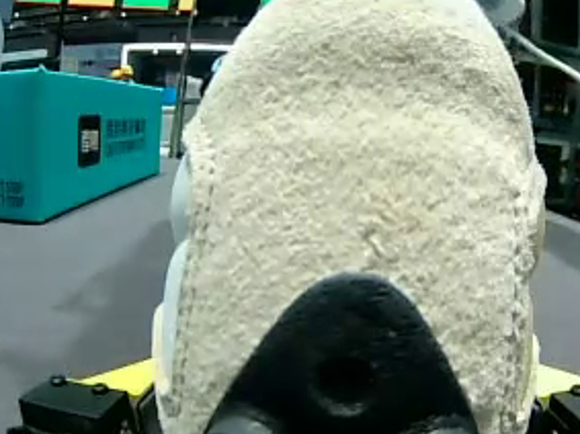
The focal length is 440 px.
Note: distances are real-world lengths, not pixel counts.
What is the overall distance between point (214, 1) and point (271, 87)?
8.339 feet

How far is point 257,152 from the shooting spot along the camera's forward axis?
0.223 ft

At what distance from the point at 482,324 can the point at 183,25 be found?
5599mm

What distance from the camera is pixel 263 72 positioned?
0.070m

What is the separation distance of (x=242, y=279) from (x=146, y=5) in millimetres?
5837

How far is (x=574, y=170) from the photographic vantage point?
2.390m

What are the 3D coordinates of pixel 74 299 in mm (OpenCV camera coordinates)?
(-122, 46, 219)

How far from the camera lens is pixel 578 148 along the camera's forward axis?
225.6cm

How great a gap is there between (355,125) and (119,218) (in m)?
0.381

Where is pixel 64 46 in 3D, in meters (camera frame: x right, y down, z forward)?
(-3.115, -2.219, 4.952)

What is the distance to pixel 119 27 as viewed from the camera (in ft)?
16.231

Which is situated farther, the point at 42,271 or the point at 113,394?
the point at 42,271

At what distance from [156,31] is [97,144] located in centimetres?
525.6

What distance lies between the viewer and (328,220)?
64mm

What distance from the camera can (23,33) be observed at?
4853 mm

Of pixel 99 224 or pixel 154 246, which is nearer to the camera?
pixel 154 246

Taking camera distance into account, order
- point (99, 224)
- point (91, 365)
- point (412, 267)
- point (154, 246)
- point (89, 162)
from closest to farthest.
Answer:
1. point (412, 267)
2. point (91, 365)
3. point (154, 246)
4. point (99, 224)
5. point (89, 162)

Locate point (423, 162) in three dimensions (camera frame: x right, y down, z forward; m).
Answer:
(0.020, -0.008, 0.064)

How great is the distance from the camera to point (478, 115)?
0.219 feet

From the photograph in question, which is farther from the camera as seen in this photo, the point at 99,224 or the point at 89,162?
the point at 89,162

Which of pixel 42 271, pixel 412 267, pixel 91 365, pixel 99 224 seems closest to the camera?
pixel 412 267

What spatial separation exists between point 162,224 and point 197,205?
342mm

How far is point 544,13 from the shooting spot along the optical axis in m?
1.990
